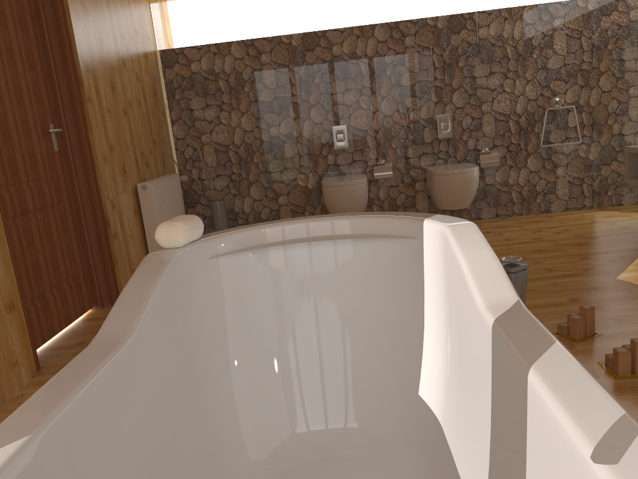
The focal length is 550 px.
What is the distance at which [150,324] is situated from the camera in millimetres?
1234

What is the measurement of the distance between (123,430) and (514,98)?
171 inches

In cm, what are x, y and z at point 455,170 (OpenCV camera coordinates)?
(104, -53, 422)

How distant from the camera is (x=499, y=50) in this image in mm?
4507

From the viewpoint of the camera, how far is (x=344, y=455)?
1577 mm

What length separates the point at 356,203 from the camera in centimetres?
438

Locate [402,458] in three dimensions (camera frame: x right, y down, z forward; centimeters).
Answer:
(23, 60, 151)

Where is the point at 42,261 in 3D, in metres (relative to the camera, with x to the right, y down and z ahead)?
(-1.46, 0.12, 2.92)

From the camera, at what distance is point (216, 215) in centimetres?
447

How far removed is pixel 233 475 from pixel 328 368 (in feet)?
1.36

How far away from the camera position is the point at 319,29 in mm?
4531

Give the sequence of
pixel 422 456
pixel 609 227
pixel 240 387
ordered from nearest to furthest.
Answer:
1. pixel 422 456
2. pixel 240 387
3. pixel 609 227

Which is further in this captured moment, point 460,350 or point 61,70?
point 61,70

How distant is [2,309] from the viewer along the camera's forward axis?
231 centimetres

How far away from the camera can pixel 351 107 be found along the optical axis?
4.65 m

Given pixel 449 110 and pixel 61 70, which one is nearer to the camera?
pixel 61 70

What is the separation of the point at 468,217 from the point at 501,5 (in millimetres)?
1733

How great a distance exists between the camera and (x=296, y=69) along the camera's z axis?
4604 millimetres

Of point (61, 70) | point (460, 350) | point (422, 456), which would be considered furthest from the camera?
point (61, 70)

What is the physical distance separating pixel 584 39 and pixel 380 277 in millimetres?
3839

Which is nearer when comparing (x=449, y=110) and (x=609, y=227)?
(x=609, y=227)

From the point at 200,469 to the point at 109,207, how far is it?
245 centimetres

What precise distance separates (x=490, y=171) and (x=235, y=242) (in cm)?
343
